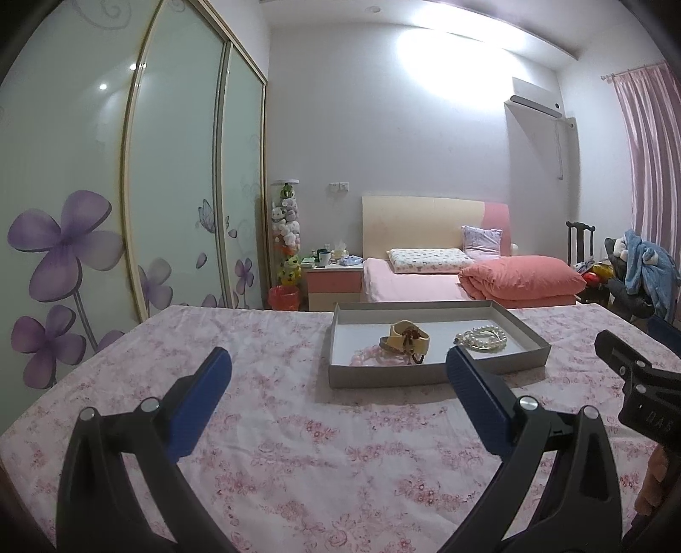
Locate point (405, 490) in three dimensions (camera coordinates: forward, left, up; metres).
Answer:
(0.160, -0.055, -0.179)

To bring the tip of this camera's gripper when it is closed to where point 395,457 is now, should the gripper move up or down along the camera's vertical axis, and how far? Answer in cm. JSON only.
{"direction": "down", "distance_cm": 13.3}

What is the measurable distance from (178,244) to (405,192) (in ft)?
6.299

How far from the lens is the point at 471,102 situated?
6.526ft

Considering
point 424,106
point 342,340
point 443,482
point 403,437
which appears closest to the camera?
point 443,482

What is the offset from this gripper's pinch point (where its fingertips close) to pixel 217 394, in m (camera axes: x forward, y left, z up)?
(-0.041, 0.049, -0.012)

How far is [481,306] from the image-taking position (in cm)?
48.9

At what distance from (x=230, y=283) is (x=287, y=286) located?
669 millimetres

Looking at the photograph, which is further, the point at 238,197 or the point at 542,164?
the point at 542,164

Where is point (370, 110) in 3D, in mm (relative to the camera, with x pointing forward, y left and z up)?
(2084, -288, 1571)

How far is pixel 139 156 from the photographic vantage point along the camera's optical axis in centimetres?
74.3

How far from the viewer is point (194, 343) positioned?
1.318 ft

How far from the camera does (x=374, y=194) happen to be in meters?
2.285

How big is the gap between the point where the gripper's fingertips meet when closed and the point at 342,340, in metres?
0.303

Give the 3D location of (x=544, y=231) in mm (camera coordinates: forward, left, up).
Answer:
(2268, -2318, 524)

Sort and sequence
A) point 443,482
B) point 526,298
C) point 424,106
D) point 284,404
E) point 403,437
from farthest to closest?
1. point 424,106
2. point 526,298
3. point 284,404
4. point 403,437
5. point 443,482

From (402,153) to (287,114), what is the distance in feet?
3.798

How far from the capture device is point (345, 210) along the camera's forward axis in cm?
233.1

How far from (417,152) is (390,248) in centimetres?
94.9

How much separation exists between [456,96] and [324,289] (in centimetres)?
233.7

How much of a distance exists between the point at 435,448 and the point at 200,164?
159.1 centimetres

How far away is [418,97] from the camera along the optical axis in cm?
202.0

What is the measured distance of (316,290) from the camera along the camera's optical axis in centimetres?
215.9

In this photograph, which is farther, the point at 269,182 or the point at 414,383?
the point at 269,182

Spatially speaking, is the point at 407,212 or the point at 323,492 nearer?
the point at 323,492

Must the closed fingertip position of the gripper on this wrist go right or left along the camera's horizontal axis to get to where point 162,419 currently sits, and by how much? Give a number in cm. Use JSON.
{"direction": "left", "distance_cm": 5.4}

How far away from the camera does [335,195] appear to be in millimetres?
2300
